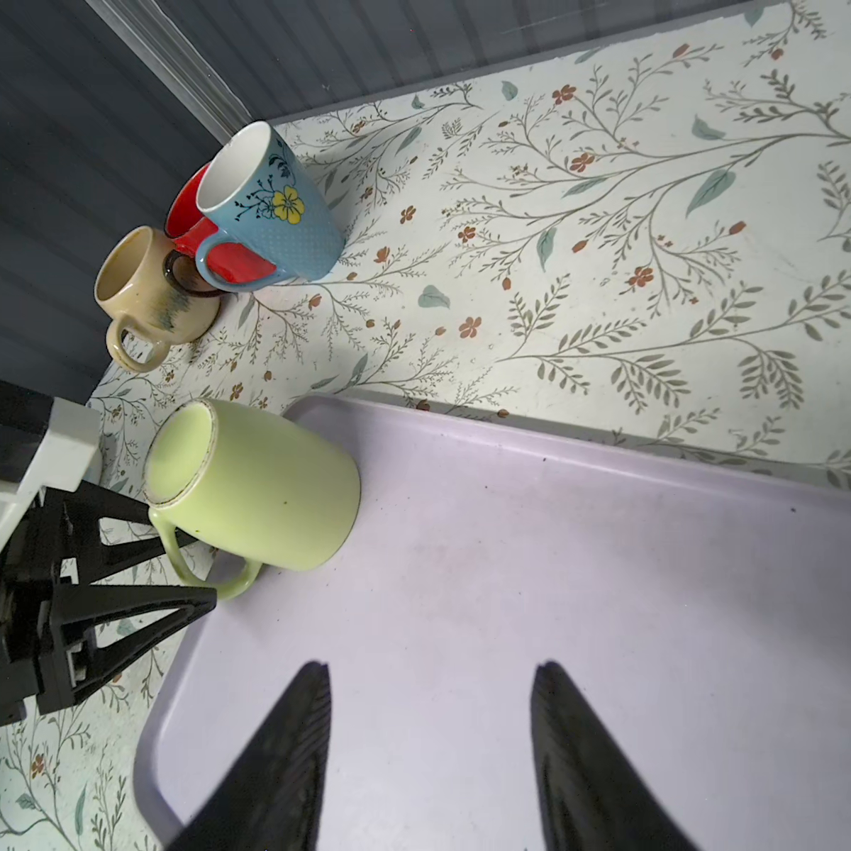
Vertical direction in the photo, the blue flowered mug at (259,196) to the yellow-green mug at (250,483): down.
toward the lilac plastic tray at (793,640), the camera-relative depth direction for the blue flowered mug at (259,196): closer
Relative to the yellow-green mug at (250,483), the red mug at (231,261) in camera depth is farther.
The lilac plastic tray at (793,640), as compared with the yellow-green mug at (250,483), is found further to the right in the image.
direction to move the red mug at (231,261) to reach the lilac plastic tray at (793,640), left or right: right
